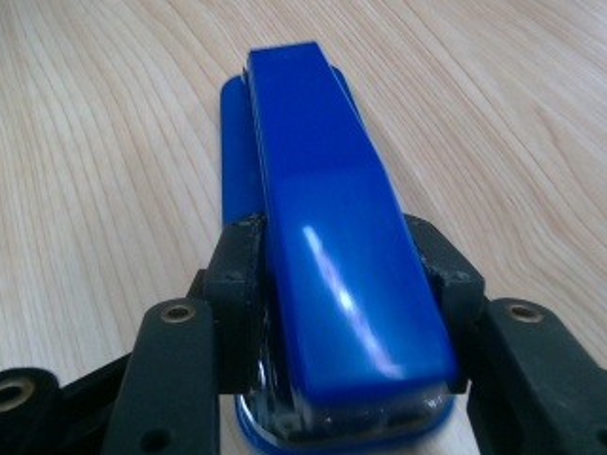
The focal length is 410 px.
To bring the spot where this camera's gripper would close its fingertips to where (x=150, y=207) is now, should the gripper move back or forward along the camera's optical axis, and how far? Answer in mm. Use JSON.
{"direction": "forward", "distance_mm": 30}

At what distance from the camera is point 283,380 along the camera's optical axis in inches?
3.18

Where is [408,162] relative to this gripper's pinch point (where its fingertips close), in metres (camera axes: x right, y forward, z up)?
(0.032, 0.038, 0.030)

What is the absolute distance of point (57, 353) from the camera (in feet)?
0.389

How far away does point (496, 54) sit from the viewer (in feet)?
0.585

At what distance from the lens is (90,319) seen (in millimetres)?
123

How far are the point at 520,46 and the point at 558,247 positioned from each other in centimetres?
9.8

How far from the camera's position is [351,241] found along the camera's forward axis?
0.079m

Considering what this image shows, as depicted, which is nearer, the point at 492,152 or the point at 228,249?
the point at 228,249

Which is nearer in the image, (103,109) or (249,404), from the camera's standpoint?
(249,404)

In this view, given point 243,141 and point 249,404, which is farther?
point 243,141

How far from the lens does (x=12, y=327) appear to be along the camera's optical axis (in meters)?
0.123

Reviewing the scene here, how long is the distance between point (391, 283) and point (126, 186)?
0.111 metres

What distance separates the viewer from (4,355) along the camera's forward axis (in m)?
0.119

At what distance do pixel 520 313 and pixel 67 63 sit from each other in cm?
20.0

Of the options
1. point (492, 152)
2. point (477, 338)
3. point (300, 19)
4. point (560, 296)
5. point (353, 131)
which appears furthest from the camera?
point (300, 19)

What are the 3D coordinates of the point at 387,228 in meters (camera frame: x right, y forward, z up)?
(0.016, 0.081, 0.000)

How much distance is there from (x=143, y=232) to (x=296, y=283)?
0.274 ft

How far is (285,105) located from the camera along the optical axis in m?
0.113

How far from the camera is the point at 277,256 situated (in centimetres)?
7.9

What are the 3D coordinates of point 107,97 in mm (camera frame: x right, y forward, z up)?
(-82, 169, 54)

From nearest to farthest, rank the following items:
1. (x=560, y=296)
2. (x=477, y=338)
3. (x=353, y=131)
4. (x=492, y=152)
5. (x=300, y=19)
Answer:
(x=477, y=338) < (x=353, y=131) < (x=560, y=296) < (x=492, y=152) < (x=300, y=19)

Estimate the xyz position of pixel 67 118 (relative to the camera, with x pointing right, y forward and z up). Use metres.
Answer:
(-0.096, 0.164, 0.044)

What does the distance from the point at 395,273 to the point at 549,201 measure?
0.316ft

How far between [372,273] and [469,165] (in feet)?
0.307

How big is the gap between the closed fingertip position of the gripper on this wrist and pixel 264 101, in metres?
0.045

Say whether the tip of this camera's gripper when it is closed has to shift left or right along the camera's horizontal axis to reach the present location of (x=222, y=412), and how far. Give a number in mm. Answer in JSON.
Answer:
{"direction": "left", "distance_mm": 24}
